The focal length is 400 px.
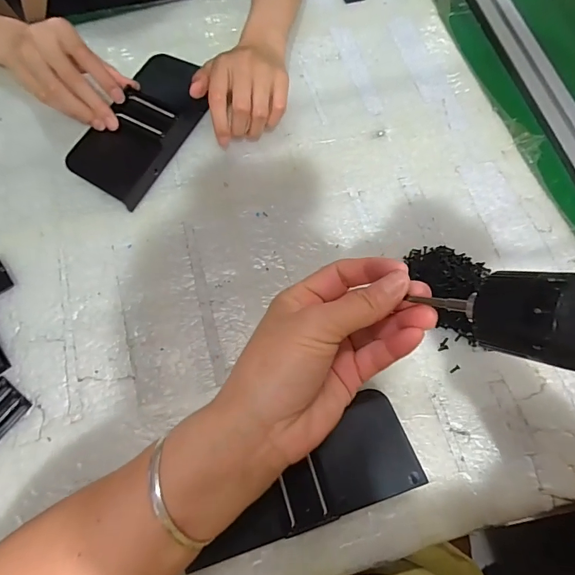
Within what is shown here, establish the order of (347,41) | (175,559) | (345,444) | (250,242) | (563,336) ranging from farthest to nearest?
(347,41), (250,242), (345,444), (175,559), (563,336)

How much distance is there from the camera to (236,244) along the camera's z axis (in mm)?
352

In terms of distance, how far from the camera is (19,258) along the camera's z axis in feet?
1.12

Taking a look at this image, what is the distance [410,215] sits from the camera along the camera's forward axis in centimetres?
36.6

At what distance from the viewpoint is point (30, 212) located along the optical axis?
36.1 centimetres

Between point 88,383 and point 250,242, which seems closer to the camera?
point 88,383

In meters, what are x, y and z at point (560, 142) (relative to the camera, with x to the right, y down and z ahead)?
(0.275, -0.147, 0.410)

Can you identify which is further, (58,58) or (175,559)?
(58,58)

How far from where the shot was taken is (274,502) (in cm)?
26.1

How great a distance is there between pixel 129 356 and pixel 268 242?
148 mm

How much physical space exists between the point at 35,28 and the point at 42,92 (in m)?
0.05

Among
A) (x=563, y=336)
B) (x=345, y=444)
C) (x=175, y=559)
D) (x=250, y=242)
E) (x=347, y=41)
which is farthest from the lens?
(x=347, y=41)

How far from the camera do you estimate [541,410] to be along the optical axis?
0.30 meters

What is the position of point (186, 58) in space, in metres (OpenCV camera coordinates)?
(-0.104, -0.234, 0.412)

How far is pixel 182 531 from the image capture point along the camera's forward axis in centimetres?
18.5

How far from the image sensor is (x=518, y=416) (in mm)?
304

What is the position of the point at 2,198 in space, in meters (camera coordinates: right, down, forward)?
(-0.260, -0.081, 0.364)

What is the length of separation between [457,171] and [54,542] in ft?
1.33

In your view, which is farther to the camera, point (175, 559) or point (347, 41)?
point (347, 41)

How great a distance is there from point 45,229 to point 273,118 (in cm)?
22.4

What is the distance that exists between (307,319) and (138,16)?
0.45m

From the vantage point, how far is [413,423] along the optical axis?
0.996ft

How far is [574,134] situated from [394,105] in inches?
7.26
